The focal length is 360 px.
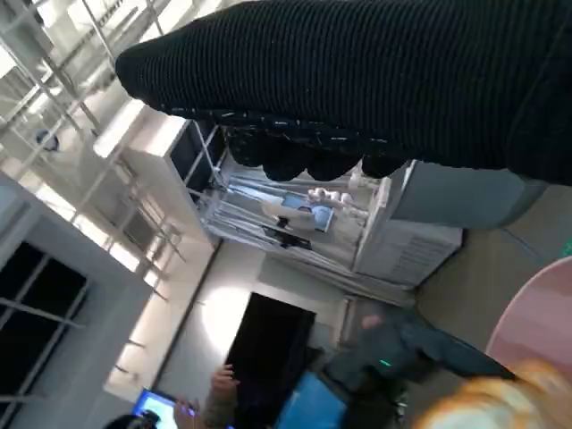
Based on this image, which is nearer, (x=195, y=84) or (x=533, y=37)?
(x=533, y=37)

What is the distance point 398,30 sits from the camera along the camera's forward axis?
82 mm

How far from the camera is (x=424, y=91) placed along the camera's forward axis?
8.3 cm

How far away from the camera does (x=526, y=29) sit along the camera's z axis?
0.228 feet

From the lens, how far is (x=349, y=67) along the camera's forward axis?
0.085 meters

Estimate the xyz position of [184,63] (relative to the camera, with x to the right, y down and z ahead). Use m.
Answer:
(-0.027, -0.040, 0.095)

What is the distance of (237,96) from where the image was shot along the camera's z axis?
94mm

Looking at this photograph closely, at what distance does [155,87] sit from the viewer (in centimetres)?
9.8

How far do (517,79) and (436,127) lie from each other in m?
0.018

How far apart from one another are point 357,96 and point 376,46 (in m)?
0.012

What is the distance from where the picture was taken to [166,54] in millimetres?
96

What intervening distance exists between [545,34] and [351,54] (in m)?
0.038

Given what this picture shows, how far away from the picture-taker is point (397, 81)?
0.084 metres

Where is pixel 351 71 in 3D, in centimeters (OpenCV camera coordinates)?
(1.6, -3.4, 8.5)

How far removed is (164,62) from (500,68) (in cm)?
8.1
